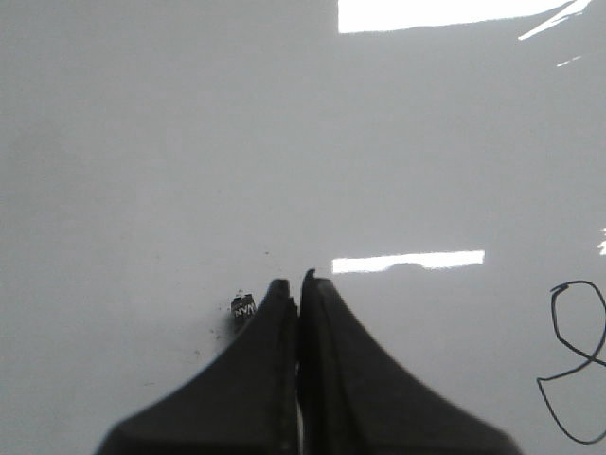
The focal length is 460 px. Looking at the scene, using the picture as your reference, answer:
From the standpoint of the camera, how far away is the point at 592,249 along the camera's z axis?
15.98 inches

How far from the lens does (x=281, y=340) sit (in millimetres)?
92

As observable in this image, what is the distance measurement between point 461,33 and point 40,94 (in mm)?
392

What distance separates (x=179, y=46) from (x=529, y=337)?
40.2 cm

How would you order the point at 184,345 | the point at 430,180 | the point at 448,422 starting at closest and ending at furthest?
the point at 448,422 → the point at 184,345 → the point at 430,180

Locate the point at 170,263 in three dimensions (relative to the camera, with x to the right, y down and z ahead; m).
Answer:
(-0.115, 0.049, 0.403)

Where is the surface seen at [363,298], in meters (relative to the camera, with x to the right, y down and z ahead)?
(0.051, 0.079, 0.399)

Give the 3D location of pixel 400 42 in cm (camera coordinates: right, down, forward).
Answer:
(9.0, -15.3, 43.5)

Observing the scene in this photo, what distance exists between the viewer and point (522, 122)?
1.396 feet

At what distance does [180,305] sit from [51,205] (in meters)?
0.145

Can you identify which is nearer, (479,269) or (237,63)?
(479,269)

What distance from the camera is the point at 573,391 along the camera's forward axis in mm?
385

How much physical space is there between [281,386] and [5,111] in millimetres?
457

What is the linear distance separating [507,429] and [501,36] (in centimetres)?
34.5

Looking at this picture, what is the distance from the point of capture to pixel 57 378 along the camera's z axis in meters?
0.386

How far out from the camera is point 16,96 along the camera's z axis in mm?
426

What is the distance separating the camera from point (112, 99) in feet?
1.400

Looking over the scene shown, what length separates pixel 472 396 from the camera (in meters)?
0.385

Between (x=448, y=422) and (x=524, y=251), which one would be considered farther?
(x=524, y=251)

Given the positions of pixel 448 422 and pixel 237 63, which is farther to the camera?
pixel 237 63

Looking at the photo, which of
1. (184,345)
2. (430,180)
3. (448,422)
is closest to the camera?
(448,422)

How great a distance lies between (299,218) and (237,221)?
5.5cm

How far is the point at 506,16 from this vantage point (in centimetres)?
43.8
